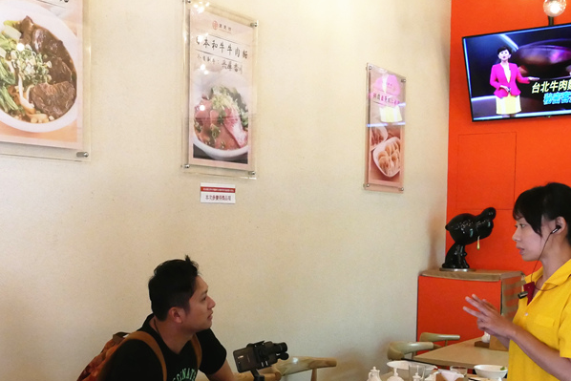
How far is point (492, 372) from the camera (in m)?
3.744
